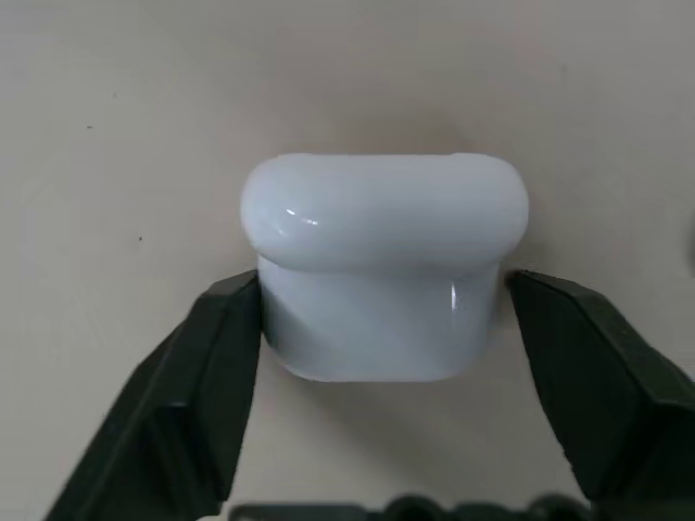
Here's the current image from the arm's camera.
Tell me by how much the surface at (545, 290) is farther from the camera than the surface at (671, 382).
22 millimetres

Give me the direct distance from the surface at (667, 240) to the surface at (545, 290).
36 millimetres

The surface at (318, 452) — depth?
98 millimetres

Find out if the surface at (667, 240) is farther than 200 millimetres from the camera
No

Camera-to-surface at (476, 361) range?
91 millimetres

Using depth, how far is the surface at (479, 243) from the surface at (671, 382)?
34 millimetres

